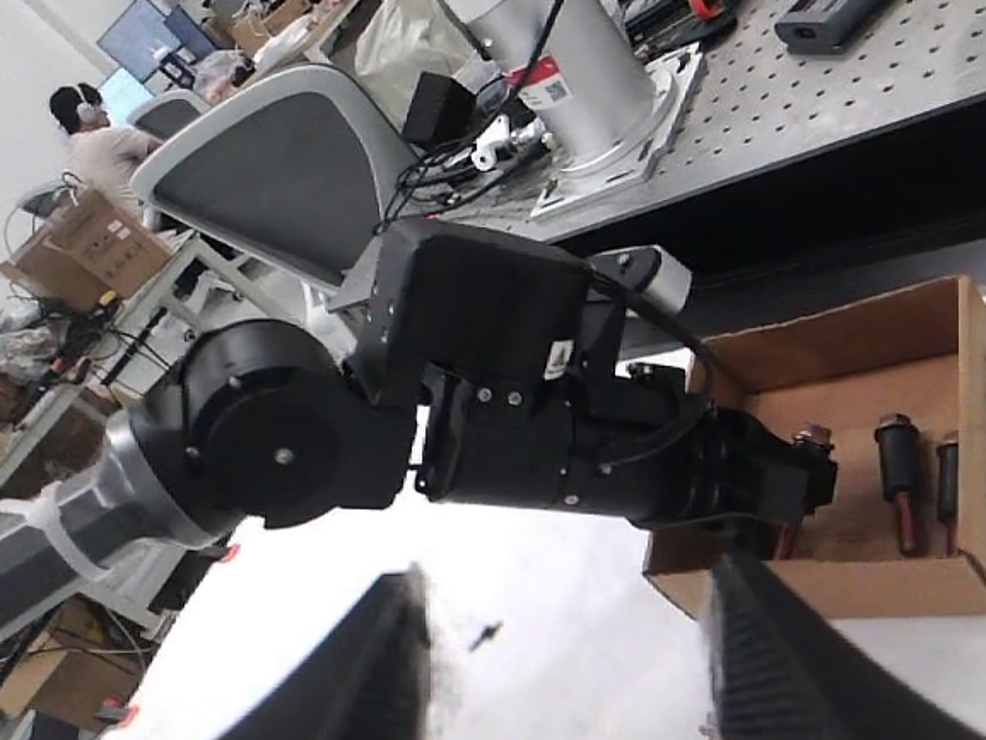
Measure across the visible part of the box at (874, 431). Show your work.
Actual size ~ 15.4 cm
Edges: (843, 308), (922, 615)
Size in pixels = sqrt((922 - 843)**2 + (615 - 308)**2) = 317 px
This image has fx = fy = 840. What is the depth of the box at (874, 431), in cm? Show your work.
Depth = focal length * actual size / size in pixels = 840 * 15.4 / 317 = 40.8 cm
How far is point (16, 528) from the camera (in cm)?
31.3
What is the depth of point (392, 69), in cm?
270.4
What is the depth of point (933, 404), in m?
0.42
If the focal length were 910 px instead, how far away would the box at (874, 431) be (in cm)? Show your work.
Depth = focal length * actual size / size in pixels = 910 * 15.4 / 317 = 44.2 cm
